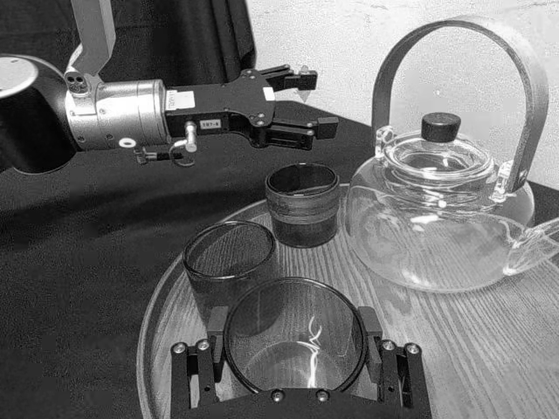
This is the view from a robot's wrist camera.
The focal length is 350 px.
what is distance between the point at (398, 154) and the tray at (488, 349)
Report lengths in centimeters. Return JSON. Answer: {"value_cm": 15.1}
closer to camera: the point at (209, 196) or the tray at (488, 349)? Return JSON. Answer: {"value": "tray at (488, 349)"}
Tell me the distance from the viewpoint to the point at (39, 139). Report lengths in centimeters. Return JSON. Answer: {"value_cm": 28.8}
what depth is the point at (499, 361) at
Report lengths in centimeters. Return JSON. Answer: {"value_cm": 21.5}
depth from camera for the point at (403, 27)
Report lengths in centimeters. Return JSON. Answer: {"value_cm": 50.1}
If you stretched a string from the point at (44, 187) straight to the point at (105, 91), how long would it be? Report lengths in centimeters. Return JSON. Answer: {"value_cm": 33.6}
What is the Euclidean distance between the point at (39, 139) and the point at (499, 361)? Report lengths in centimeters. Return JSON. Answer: {"value_cm": 38.3}
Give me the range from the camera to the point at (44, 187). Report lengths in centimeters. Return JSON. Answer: {"value_cm": 53.8}
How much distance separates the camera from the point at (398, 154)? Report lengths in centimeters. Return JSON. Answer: {"value_cm": 27.2}
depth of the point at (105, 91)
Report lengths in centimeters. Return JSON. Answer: {"value_cm": 29.3}
